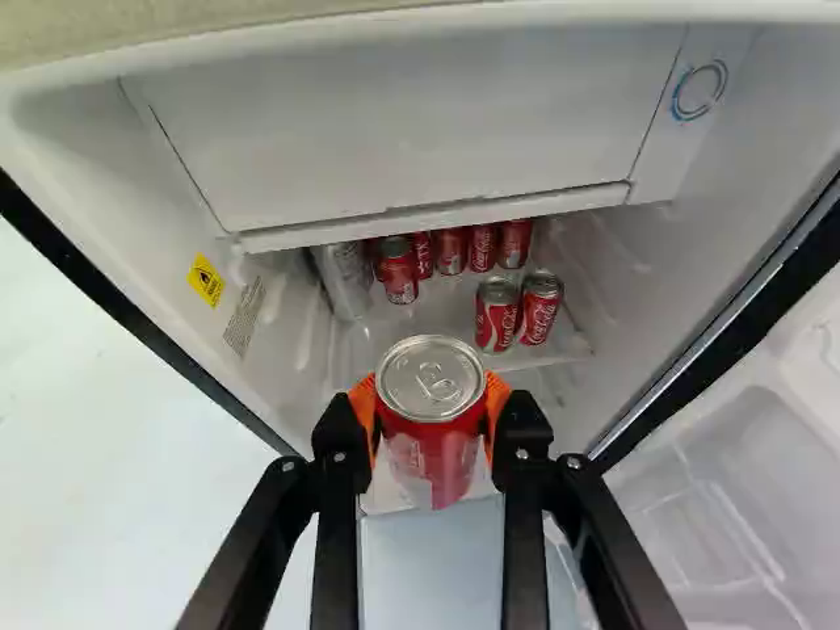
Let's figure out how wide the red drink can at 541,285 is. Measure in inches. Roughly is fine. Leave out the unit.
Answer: 2
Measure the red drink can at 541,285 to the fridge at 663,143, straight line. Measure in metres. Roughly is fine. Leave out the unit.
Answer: 0.18
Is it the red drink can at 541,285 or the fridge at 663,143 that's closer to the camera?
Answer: fridge
